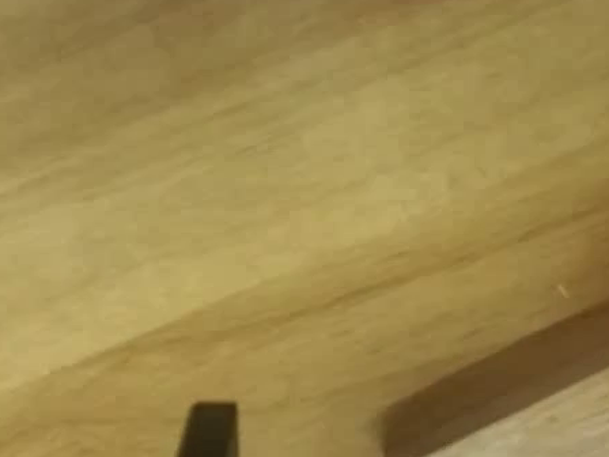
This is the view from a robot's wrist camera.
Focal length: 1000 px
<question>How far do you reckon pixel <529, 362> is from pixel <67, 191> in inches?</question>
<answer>They're about 3.8 in apart.</answer>
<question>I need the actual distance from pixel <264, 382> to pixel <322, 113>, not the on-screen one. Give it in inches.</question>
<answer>roughly 2.2 in</answer>
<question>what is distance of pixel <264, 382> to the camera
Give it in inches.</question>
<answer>Its depth is about 8.0 in.</answer>
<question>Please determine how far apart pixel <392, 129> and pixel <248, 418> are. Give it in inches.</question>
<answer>approx 2.6 in</answer>
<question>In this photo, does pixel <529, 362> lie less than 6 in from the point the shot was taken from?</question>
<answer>No</answer>
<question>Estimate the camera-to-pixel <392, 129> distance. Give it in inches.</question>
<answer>Roughly 7.6 in.</answer>
